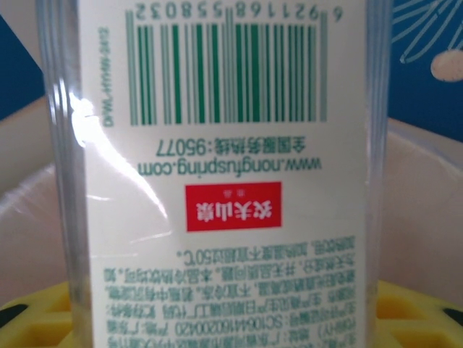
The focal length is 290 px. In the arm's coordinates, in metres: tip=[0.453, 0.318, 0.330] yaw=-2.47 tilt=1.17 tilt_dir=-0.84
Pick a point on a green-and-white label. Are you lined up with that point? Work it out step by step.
Green-and-white label: at (221, 117)
Going straight down, the gripper lands at: (234, 275)
Offset right in the picture ≈ 0.005 m, ignoring height (the point only appears left of the landing spot because of the viewpoint)
Offset up in the picture ≈ 0.003 m
Picture right, in the arm's axes = (cos(yaw), sin(yaw)) = (cos(-2.47), sin(-2.47)) = (-0.783, -0.622)
Picture up, in the arm's axes = (-sin(yaw), cos(yaw)) = (0.622, -0.783)
Move = offset right × picture right + offset up × picture up = 0.005 × (-0.783, -0.622) + 0.003 × (0.622, -0.783) = (-0.002, -0.005) m
Goal = tip + move = (0.453, 0.318) + (-0.002, -0.005) = (0.451, 0.313) m
Distance to move = √((-0.002)² + (-0.005)²) = 0.005 m
Lined up (within 0.02 m)? 0.005 < 0.02, so yes
